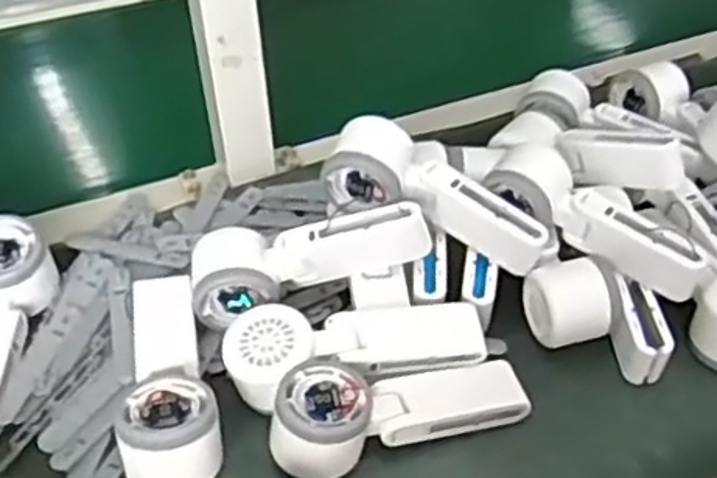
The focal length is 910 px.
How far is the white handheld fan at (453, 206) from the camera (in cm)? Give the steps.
Opposite edges: (325, 161), (556, 247)
Physical size ≈ 17.7 cm
Apparent size = sqrt((556 - 325)^2 + (247 - 161)^2) = 246 px
Distance = focal length * physical size / apparent size = 910 * 17.7 / 246 = 65.5 cm
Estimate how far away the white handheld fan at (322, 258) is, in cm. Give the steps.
Opposite edges: (190, 291), (422, 210)
Physical size ≈ 17.1 cm
Apparent size = sqrt((422 - 190)^2 + (291 - 210)^2) = 246 px
Distance = focal length * physical size / apparent size = 910 * 17.1 / 246 = 63.3 cm
